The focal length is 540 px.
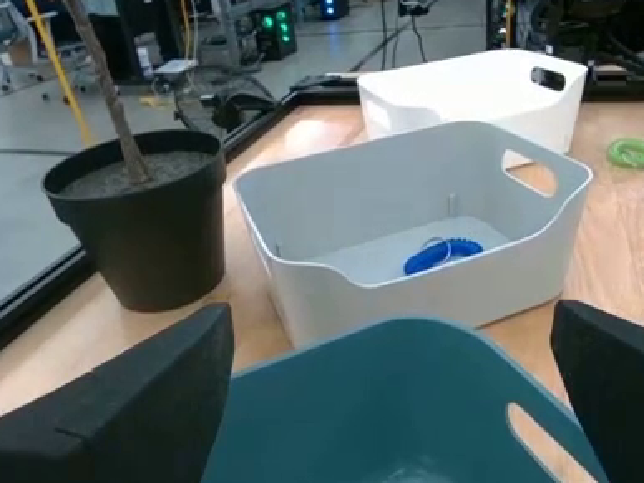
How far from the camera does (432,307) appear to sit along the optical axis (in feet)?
0.976

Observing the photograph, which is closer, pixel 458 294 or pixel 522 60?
pixel 458 294

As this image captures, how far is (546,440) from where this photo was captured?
25.1 cm

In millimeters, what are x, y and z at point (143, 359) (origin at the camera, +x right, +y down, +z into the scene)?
(-26, 17, 81)

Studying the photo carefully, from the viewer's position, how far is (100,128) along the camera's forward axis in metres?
3.469

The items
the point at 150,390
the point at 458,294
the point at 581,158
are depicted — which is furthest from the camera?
the point at 581,158

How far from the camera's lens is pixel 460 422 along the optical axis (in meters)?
0.217

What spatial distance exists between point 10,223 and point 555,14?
247.2 cm

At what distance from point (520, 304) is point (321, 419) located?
16.2 centimetres

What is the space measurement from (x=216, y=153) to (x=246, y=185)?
0.029 meters

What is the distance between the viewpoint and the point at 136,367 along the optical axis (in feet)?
0.256

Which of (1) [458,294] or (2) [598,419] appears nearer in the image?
(2) [598,419]

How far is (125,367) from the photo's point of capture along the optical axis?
7.8 cm

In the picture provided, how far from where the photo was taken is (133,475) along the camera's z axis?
70mm

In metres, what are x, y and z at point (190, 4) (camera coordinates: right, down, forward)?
(-1.037, -1.868, 4.189)

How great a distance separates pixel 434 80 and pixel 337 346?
437 mm

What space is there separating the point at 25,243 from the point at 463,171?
2270 mm

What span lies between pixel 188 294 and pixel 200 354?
30.3 centimetres

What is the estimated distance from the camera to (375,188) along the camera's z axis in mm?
406

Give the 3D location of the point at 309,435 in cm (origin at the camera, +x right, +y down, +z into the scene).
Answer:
(-0.5, 7.9, 22.1)

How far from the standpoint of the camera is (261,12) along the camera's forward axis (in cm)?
411.2

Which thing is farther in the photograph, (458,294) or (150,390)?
(458,294)

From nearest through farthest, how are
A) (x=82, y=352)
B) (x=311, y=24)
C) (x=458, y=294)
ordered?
(x=458, y=294)
(x=82, y=352)
(x=311, y=24)
